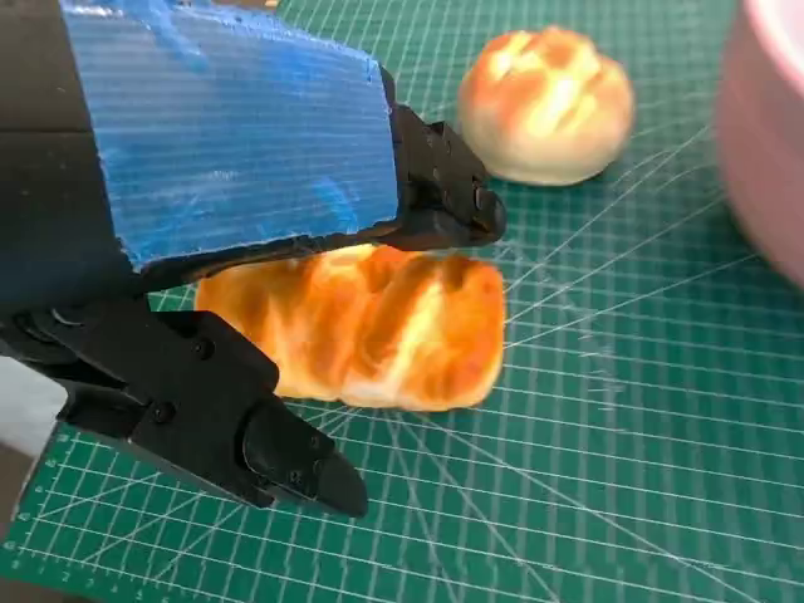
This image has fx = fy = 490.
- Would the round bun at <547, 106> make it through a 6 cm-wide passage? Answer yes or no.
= No
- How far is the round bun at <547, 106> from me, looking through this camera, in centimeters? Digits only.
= 20.0
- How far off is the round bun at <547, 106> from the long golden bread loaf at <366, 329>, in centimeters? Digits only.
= 12.1
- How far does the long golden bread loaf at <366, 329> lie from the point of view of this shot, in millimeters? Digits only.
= 157
